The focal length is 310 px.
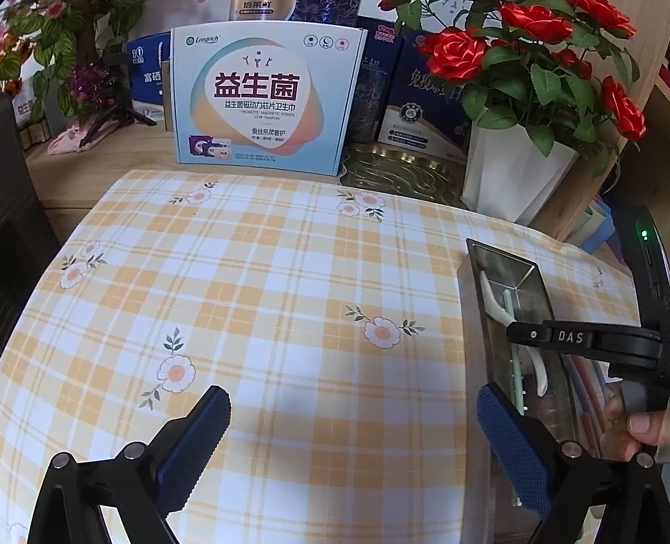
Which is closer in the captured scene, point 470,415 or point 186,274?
point 470,415

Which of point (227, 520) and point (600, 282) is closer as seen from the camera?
point (227, 520)

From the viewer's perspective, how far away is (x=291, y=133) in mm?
413

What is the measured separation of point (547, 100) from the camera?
193 mm

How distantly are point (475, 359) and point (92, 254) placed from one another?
389 mm

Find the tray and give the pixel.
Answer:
[473,416]

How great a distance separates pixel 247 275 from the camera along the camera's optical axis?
10.54 inches

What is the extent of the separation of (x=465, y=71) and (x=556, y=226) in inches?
11.39

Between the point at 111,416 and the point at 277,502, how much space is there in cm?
13.3

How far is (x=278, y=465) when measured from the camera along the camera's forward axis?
164 mm

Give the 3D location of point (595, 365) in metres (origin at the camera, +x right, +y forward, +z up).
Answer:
(0.310, 0.252, -0.104)

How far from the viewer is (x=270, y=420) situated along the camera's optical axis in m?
0.18

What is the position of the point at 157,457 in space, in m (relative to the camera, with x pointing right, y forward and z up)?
(-0.049, 0.061, -0.048)

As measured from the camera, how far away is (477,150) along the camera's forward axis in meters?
0.38

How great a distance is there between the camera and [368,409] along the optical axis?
0.656 feet

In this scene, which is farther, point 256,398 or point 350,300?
point 350,300

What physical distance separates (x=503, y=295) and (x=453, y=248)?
81mm

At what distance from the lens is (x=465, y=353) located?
24.3 cm

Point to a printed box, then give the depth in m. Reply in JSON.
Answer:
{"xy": [264, 93], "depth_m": 0.365}
